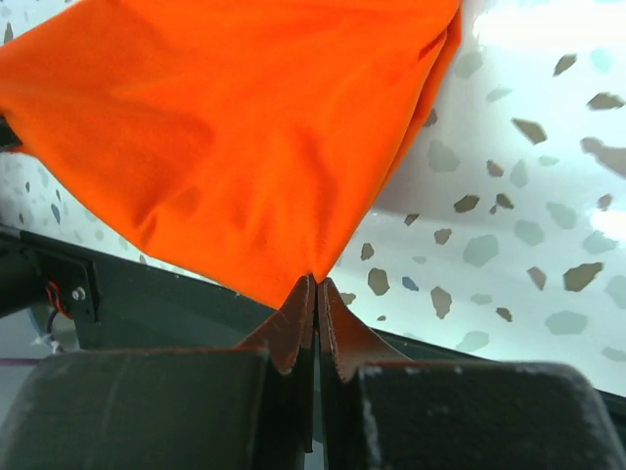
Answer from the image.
How much distance separates the camera from point column 75, row 73?
(A) 40 cm
(B) 21 cm
(C) 11 cm
(D) 77 cm
Answer: (B) 21 cm
How much distance separates the camera from point column 96, row 163?
(A) 76 cm
(B) 39 cm
(C) 20 cm
Answer: (C) 20 cm
How much distance separates the camera from point column 315, row 152?
(A) 31 cm
(B) 20 cm
Answer: (B) 20 cm
How much distance separates the camera from point column 255, row 140?
(A) 10 cm
(B) 33 cm
(C) 22 cm
(D) 15 cm
Answer: (C) 22 cm
How much distance separates the camera from point column 29, row 18?
(A) 33 cm
(B) 16 cm
Answer: (A) 33 cm
How much distance separates the camera from point column 496, row 108?
(A) 9 cm
(B) 19 cm
Answer: (B) 19 cm
Need depth of point column 356, row 26 from the camera.
(A) 12 cm
(B) 20 cm
(C) 7 cm
Answer: (B) 20 cm
How long would a straight line from point column 29, row 18 to point column 356, row 26 be?
(A) 63 cm
(B) 31 cm
Answer: (B) 31 cm
